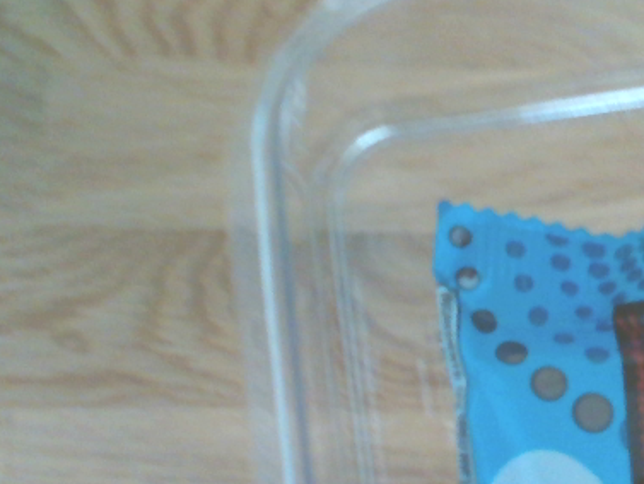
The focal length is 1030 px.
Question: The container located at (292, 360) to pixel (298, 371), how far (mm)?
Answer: It's about 4 millimetres.

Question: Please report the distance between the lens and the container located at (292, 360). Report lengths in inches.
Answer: Approximately 11.0 inches.

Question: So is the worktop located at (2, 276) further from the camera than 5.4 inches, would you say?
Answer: Yes.

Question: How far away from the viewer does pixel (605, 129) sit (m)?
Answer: The camera is 0.292 metres from pixel (605, 129).

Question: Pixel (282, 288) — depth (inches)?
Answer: Looks like 11.2 inches.

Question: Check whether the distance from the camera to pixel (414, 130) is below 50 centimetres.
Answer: Yes.

